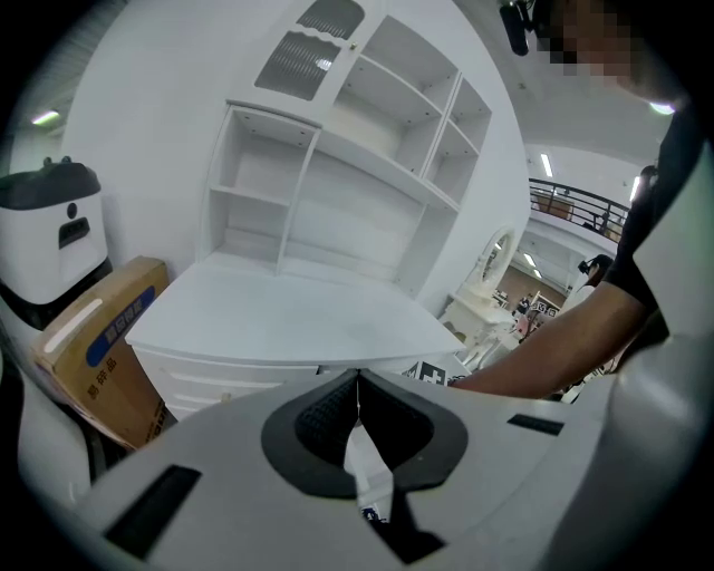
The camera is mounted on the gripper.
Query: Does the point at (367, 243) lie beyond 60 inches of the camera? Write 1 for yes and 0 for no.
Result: 0
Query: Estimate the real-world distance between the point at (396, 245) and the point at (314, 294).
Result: 24.4 inches
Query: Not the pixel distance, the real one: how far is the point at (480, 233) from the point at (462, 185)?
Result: 28.4 inches
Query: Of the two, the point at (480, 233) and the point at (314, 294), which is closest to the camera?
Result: The point at (314, 294)
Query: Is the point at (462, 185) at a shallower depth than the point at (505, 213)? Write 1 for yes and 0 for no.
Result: 1
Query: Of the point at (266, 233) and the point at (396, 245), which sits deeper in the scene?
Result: The point at (396, 245)
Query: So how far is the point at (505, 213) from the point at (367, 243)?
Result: 57.5 inches
